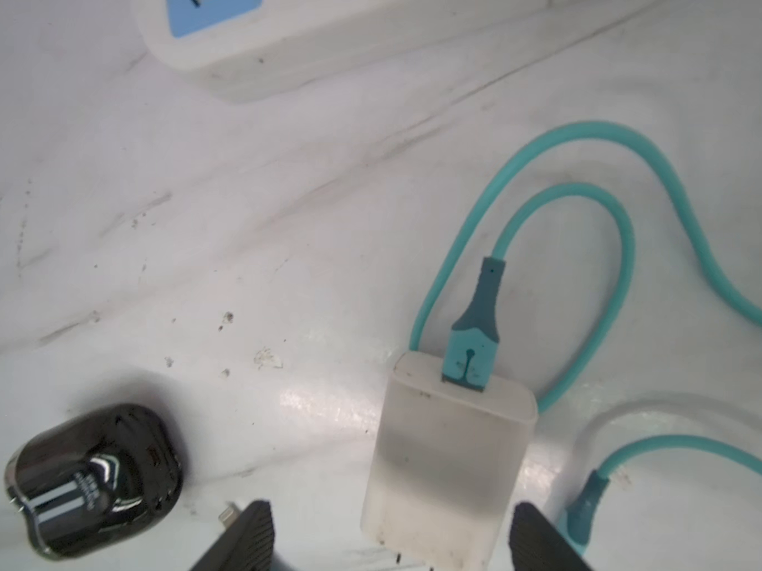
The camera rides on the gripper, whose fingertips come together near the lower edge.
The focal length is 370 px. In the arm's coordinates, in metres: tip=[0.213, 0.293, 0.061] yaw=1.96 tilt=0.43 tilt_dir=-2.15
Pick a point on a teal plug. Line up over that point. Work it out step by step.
Teal plug: at (476, 338)
Where the gripper would land: (407, 495)
Offset right in the picture ≈ 0.018 m
Offset up in the picture ≈ 0.043 m
Picture right, in the arm's axes = (cos(yaw), sin(yaw)) = (cos(1.96), sin(1.96)) = (-0.379, 0.925)
Picture up, in the arm's axes = (-sin(yaw), cos(yaw)) = (-0.925, -0.379)
Move = offset right × picture right + offset up × picture up = 0.018 × (-0.379, 0.925) + 0.043 × (-0.925, -0.379) = (-0.047, 0.000) m
New position = tip + move = (0.213, 0.293) + (-0.047, 0.000) = (0.166, 0.293) m
Length of the move = √((-0.047)² + 0.000²) = 0.047 m
Lined up before moving (within 0.02 m)? 0.047 ≥ 0.02, so no
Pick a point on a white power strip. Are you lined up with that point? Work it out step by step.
White power strip: at (250, 49)
Where the gripper would land: (407, 495)
Offset right in the picture ≈ -0.052 m
Offset up in the picture ≈ 0.124 m
Picture right, in the arm's axes = (cos(yaw), sin(yaw)) = (cos(1.96), sin(1.96)) = (-0.379, 0.925)
Picture up, in the arm's axes = (-sin(yaw), cos(yaw)) = (-0.925, -0.379)
Move = offset right × picture right + offset up × picture up = -0.052 × (-0.379, 0.925) + 0.124 × (-0.925, -0.379) = (-0.095, -0.095) m
New position = tip + move = (0.213, 0.293) + (-0.095, -0.095) = (0.118, 0.198) m
Length of the move = √((-0.095)² + (-0.095)²) = 0.134 m
Lined up (within 0.02 m)? 0.134 ≥ 0.02, so no
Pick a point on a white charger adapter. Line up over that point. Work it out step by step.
White charger adapter: at (454, 432)
Where the gripper would land: (407, 495)
Offset right in the picture ≈ 0.013 m
Offset up in the picture ≈ 0.019 m
Picture right, in the arm's axes = (cos(yaw), sin(yaw)) = (cos(1.96), sin(1.96)) = (-0.379, 0.925)
Picture up, in the arm's axes = (-sin(yaw), cos(yaw)) = (-0.925, -0.379)
Move = offset right × picture right + offset up × picture up = 0.013 × (-0.379, 0.925) + 0.019 × (-0.925, -0.379) = (-0.023, 0.005) m
New position = tip + move = (0.213, 0.293) + (-0.023, 0.005) = (0.190, 0.298) m
Length of the move = √((-0.023)² + 0.005²) = 0.024 m
Lined up before moving (within 0.02 m)? 0.024 ≥ 0.02, so no
